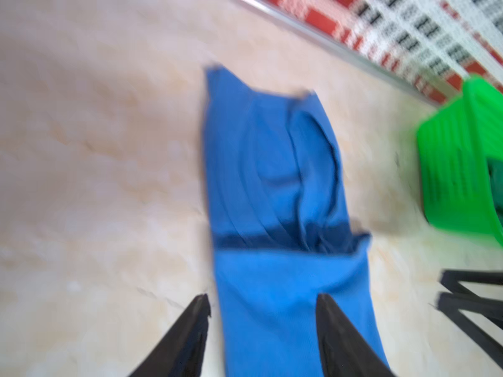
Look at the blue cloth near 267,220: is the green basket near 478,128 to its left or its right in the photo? Right
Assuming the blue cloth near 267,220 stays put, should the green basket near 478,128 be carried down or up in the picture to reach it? Down
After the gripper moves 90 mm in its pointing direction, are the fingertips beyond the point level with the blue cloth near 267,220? No
